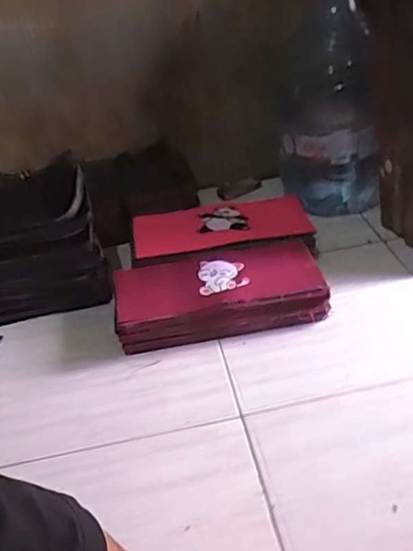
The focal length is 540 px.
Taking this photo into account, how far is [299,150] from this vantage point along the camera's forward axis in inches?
44.42

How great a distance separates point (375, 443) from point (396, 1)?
0.696 m

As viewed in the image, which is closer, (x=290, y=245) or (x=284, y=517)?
(x=284, y=517)

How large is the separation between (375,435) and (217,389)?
24.7cm

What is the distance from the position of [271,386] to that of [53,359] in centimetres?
37.1

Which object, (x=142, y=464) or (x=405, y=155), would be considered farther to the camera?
(x=405, y=155)

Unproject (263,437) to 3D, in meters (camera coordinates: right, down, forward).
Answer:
(0.080, 0.227, 0.736)

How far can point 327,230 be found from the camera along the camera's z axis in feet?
3.775

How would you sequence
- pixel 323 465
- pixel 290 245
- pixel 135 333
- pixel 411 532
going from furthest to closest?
pixel 290 245, pixel 135 333, pixel 323 465, pixel 411 532

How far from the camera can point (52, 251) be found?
3.104ft

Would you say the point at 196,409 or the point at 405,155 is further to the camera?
the point at 405,155

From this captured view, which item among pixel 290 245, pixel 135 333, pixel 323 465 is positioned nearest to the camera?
pixel 323 465

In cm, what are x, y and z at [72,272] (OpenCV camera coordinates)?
(-23.3, -0.3, 97.9)

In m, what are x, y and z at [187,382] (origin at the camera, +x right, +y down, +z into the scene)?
(-0.030, 0.169, 0.844)

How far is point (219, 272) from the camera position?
929 mm

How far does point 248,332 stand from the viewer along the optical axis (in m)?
0.904

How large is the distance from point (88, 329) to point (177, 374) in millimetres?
200

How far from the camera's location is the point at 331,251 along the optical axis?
3.618 feet

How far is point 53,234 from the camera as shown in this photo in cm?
93.1

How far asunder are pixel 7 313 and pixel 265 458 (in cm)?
55.4

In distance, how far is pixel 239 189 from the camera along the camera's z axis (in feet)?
4.249

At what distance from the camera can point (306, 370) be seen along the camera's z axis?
83.0 centimetres

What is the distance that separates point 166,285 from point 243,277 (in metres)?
0.131
